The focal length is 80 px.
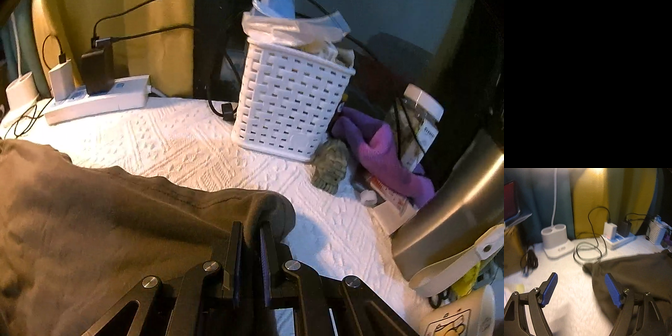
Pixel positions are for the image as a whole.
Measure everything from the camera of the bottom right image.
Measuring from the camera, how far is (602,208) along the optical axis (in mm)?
243

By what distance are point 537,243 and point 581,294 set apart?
26.8cm

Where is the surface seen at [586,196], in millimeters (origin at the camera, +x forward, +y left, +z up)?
(208, 0, 178)

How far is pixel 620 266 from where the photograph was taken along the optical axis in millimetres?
214

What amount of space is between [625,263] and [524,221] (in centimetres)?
35.6

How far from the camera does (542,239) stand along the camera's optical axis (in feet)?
0.76

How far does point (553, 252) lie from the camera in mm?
241

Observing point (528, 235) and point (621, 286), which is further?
point (528, 235)

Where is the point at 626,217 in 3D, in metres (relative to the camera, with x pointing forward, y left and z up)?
(0.288, -0.164, 0.144)

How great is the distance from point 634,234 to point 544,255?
471 millimetres

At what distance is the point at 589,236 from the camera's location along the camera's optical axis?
33.9 cm

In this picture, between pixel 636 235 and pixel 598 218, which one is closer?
pixel 598 218

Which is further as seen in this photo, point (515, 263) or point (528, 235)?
point (528, 235)

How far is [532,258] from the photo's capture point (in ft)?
0.68

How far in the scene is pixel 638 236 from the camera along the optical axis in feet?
1.31

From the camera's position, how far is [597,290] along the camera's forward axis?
16.2 centimetres

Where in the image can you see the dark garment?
(640, 275)

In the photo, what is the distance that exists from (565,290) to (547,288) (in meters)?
0.10
